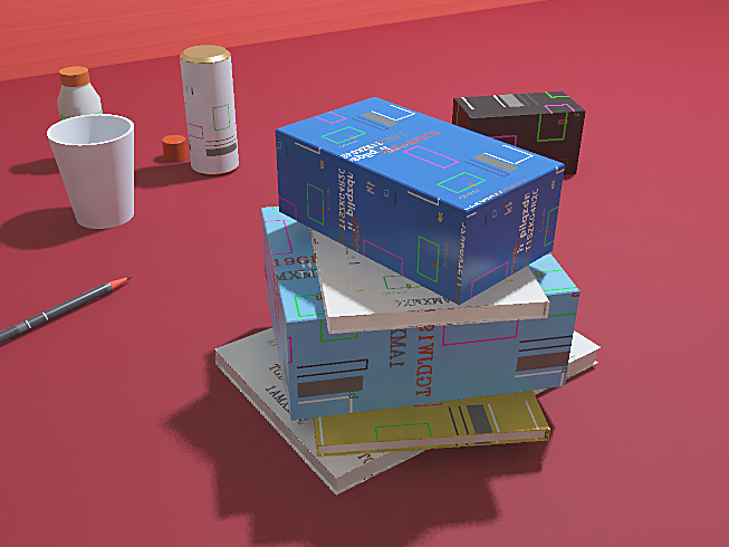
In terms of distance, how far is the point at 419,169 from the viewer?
21.09 inches

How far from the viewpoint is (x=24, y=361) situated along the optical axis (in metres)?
0.663

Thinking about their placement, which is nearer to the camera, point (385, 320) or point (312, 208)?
point (385, 320)

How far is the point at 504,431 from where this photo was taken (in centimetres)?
56.0

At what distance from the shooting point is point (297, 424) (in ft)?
1.902

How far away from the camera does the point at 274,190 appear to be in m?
0.928

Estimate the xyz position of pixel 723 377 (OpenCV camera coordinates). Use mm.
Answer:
(274, 80, 653)

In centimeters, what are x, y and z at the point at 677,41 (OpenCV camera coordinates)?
(52.0, -38.6, 143.0)

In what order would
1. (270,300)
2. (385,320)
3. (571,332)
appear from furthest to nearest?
(270,300) > (571,332) > (385,320)

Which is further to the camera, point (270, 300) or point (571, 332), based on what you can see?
point (270, 300)

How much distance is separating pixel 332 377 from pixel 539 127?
486mm

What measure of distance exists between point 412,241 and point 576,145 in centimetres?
48.5

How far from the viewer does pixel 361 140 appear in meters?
0.575

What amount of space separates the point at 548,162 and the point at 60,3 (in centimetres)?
92.5

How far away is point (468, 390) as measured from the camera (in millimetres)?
584

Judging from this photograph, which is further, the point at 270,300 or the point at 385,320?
the point at 270,300

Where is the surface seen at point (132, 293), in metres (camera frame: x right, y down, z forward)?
(-0.203, 0.017, 0.749)

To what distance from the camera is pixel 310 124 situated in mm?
599

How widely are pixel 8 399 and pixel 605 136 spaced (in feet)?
2.497

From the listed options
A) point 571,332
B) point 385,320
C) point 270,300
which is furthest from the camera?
point 270,300

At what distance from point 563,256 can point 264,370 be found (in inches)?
12.97

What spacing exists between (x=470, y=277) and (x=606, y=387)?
190mm

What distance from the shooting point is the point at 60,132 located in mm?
840
